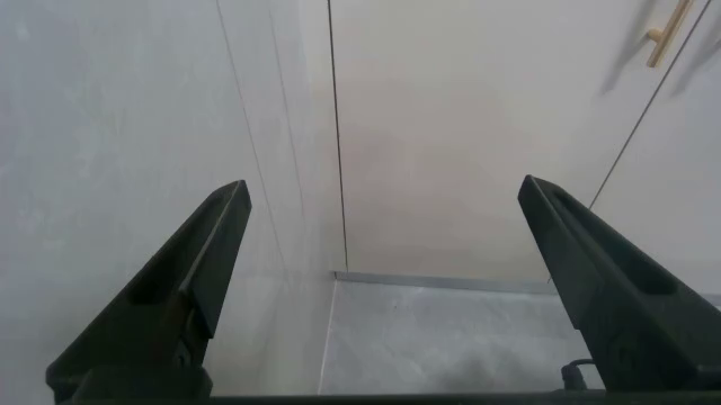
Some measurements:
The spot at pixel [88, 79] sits 14 cm from the camera.
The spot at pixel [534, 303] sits 84 cm from the camera.
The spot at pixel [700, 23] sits 39 cm from the camera.
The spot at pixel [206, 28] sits 22 cm from the camera.
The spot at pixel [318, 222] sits 58 cm from the camera.
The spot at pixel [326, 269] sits 70 cm from the camera.
